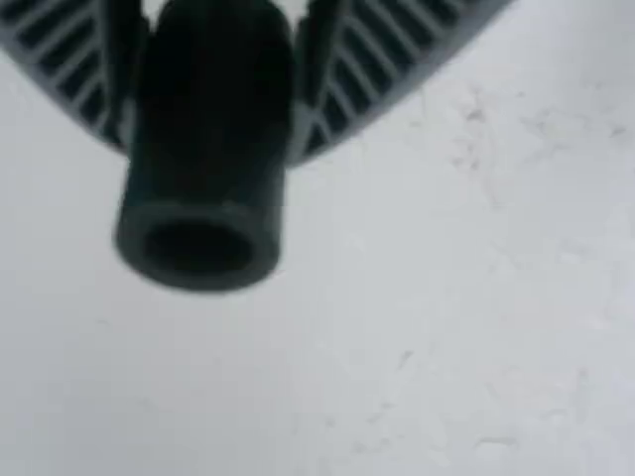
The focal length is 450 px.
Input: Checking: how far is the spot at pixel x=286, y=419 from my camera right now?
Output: 25.0 centimeters
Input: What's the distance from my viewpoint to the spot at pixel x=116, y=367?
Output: 25.5 centimeters
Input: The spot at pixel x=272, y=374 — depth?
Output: 25.3 centimeters
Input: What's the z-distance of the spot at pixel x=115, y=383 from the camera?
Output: 25.3 centimeters
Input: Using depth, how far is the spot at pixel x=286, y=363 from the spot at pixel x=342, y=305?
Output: 4.5 centimeters
